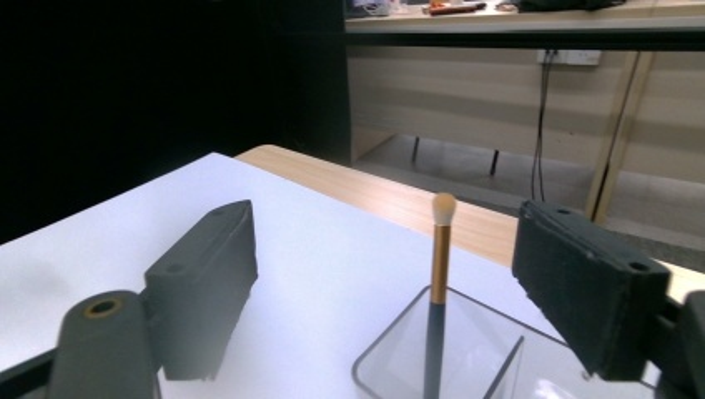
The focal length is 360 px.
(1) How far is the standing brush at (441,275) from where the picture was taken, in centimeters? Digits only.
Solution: 15.7
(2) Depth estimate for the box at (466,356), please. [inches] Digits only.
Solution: 6.0
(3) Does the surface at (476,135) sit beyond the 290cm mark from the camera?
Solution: no
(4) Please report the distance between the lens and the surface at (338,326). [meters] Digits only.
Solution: 0.274
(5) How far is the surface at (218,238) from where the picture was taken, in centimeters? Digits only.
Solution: 7.5
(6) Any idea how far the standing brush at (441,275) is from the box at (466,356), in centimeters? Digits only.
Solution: 3.5
